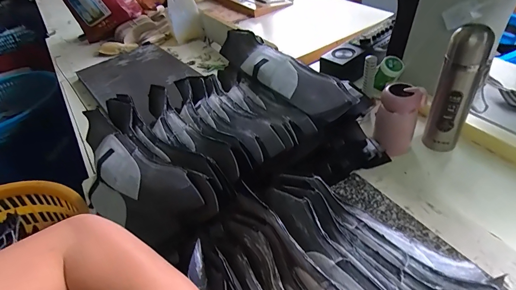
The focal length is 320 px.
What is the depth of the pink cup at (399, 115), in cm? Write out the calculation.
Edge pixels: (411, 85), (387, 154)
Physical size ≈ 14.7 cm
Size in the image = √((411 - 387)² + (154 - 85)²) = 73 px
Depth = focal length × physical size / size in the image = 320 × 14.7 / 73 = 64.4 cm
